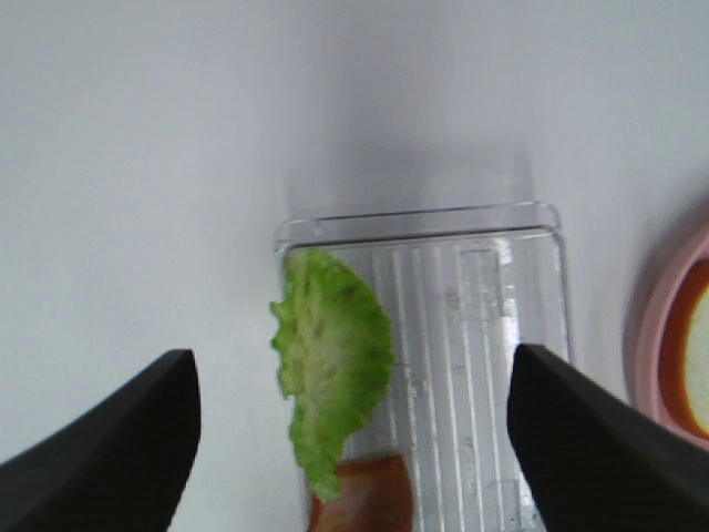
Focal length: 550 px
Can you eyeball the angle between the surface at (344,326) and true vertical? around 80 deg
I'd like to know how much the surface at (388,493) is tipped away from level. around 6 deg
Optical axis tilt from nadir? around 6 deg
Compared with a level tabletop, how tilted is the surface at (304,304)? around 75 deg
